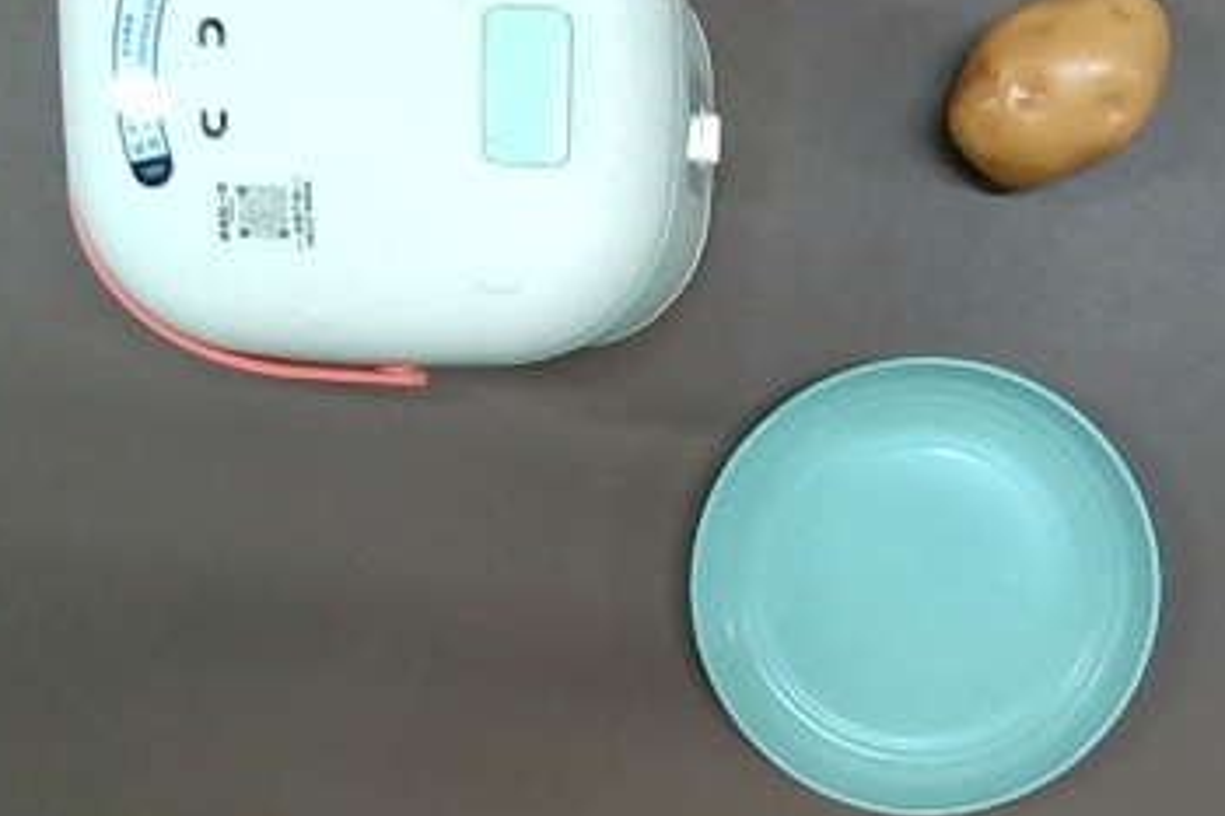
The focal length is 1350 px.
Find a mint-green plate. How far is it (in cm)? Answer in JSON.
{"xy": [922, 548], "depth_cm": 58.4}
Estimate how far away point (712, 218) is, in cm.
57.5
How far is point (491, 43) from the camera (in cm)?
38.8
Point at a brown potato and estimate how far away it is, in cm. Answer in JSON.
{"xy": [1062, 82], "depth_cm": 50.8}
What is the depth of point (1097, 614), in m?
0.582
